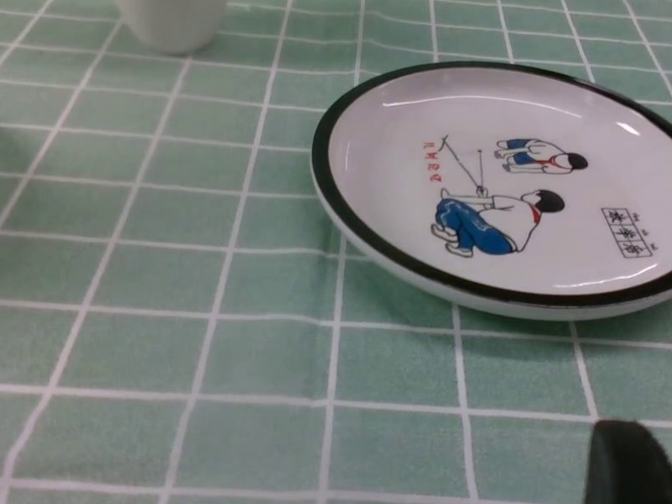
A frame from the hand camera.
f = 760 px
Find the real distance, not the image one, between the white black-rimmed cup at <164, 1> and the cartoon plate at <517, 186>. -> 21.3 centimeters
Range to the cartoon plate at <517, 186>? -> 36.6 centimeters
Does the camera see the spot at <404, 307> at a greater distance than the white black-rimmed cup at <164, 1>? -> nope
Of the spot at <141, 192> and the spot at <156, 413>, which sits deeper in the scene? -> the spot at <141, 192>
Does the spot at <264, 117> appear deeper in the image than the spot at <456, 421>? -> yep
In terms of distance to the camera, which is greater: the spot at <137, 188> or the spot at <44, 92>? -> the spot at <44, 92>
Between the spot at <141, 192> and the spot at <264, 117>, how far is it? -> 8.5 centimeters
